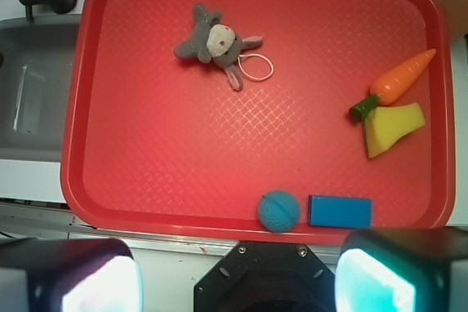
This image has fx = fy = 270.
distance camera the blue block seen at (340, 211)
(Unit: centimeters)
about 25.5 cm
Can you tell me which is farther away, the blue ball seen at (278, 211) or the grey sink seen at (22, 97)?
the grey sink
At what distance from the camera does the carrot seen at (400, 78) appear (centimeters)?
about 26.2 cm
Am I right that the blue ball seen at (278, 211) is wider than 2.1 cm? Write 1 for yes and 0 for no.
1
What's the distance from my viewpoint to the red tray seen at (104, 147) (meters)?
about 0.286 m
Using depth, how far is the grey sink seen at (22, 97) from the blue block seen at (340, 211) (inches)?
about 15.1 in
